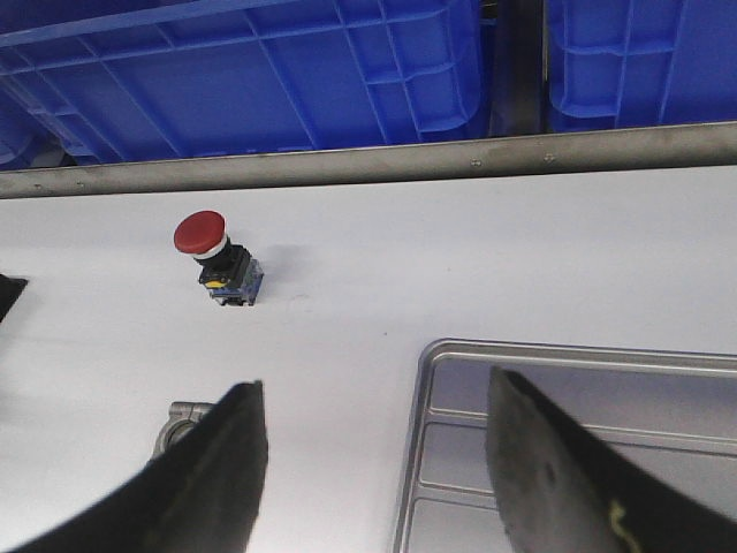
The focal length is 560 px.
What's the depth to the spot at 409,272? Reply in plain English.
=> The spot at 409,272 has a depth from the camera of 41 cm.
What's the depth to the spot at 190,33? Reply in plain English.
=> The spot at 190,33 has a depth from the camera of 39 cm.
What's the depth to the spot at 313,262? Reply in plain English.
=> The spot at 313,262 has a depth from the camera of 44 cm.
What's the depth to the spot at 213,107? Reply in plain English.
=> The spot at 213,107 has a depth from the camera of 45 cm.
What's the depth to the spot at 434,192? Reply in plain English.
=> The spot at 434,192 has a depth from the camera of 45 cm.
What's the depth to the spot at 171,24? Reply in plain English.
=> The spot at 171,24 has a depth from the camera of 38 cm.
